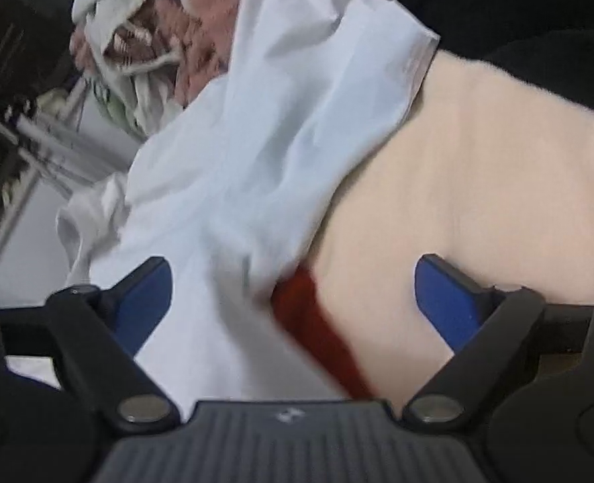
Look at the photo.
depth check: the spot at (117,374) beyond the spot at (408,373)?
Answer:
No
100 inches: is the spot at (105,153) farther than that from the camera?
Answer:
No
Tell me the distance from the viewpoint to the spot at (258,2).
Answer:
11.1 inches
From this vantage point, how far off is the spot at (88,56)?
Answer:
40.9 inches
